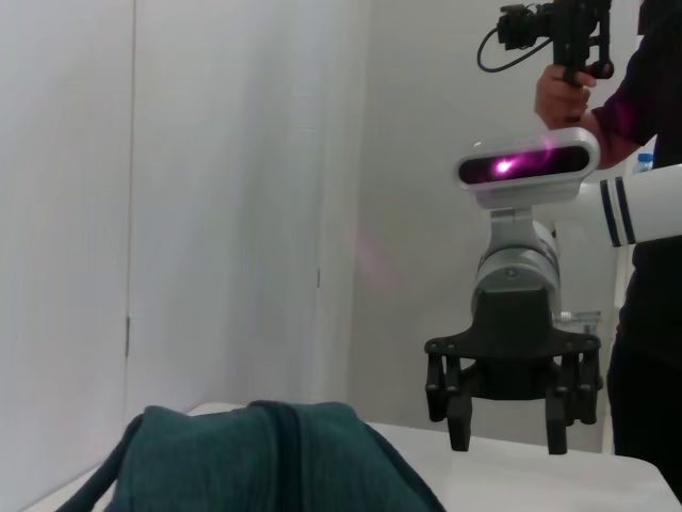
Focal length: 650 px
<question>At what distance from the camera does pixel (44, 401) appear?</question>
<answer>The depth is 58.2 centimetres.</answer>
<question>Is it the case that pixel (163, 76) lies farther from the camera than pixel (444, 264)? Write 1 for yes and 0 for no.</question>
<answer>0</answer>
<question>which of pixel (240, 309) and pixel (66, 182) does the camera see from farther away</question>
<answer>Pixel (240, 309).</answer>
